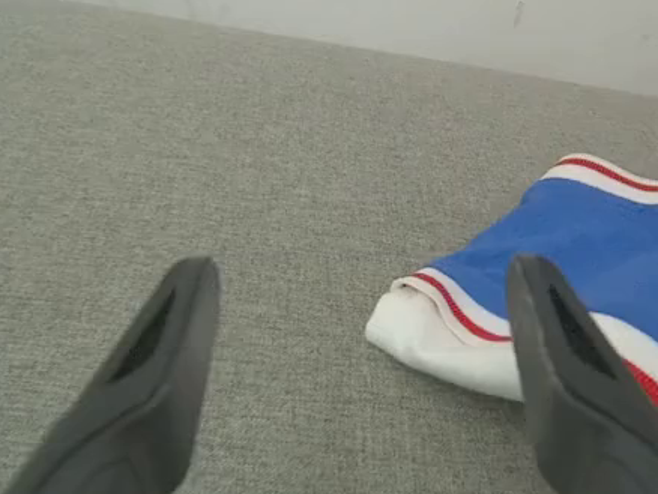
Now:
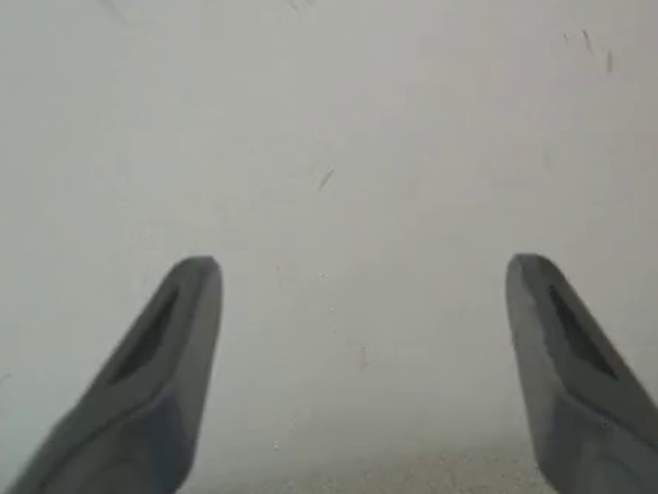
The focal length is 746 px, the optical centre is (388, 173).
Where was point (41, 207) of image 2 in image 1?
out of view
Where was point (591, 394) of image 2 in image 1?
on the gripper
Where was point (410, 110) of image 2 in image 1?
out of view
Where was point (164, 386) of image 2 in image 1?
on the gripper
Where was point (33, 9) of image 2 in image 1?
out of view
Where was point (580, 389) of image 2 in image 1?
on the gripper
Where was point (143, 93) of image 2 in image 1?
out of view
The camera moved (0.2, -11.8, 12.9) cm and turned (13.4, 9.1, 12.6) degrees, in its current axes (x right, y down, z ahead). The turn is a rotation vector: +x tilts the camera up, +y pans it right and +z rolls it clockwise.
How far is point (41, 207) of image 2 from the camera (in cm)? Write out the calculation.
In image 1: out of view, so can't triangulate
Estimated depth ~ 40.2 cm
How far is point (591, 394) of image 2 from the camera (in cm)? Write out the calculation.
In image 1: it moves with the camera, so can't triangulate
Estimated depth ~ 8.1 cm
